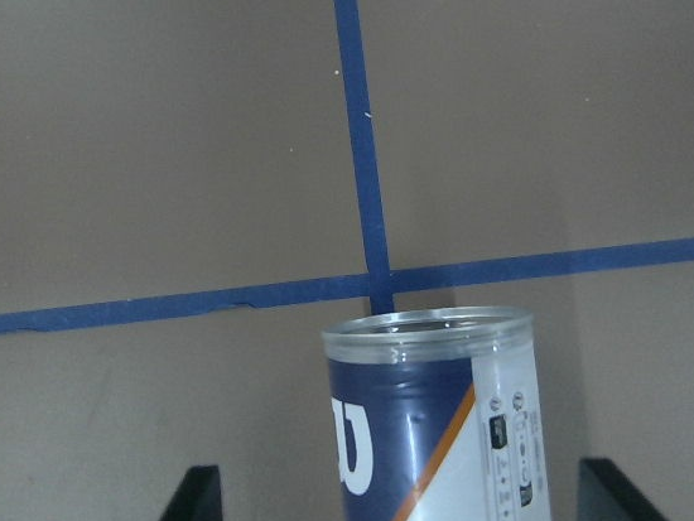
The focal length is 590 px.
The range from the camera to the spot at (671,347) is 25.7 centimetres.
From the viewpoint of this photo, the spot at (324,362) is 25.6 centimetres away.
From where the picture was taken, the spot at (620,338) is about 25.7 centimetres away.
The Euclidean distance from the spot at (608,365) to the spot at (324,362) measures 12.5 centimetres.
The spot at (620,338) and the spot at (105,292) are 22.6 centimetres apart.
The estimated distance from the spot at (324,141) to the spot at (671,347) is 17.8 centimetres.
